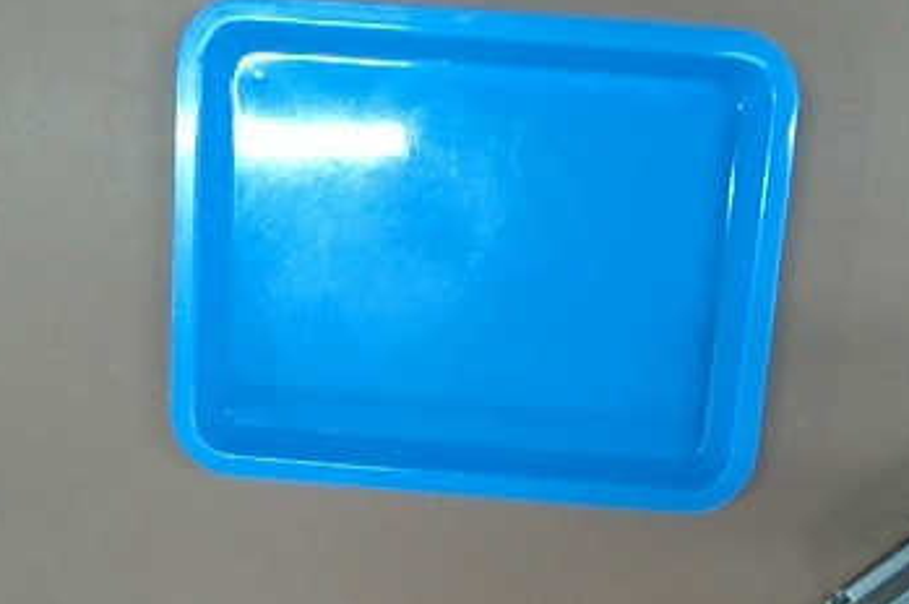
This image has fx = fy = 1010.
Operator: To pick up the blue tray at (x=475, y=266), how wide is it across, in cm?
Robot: 33.1 centimetres
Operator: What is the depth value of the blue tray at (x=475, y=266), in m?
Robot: 0.583 metres
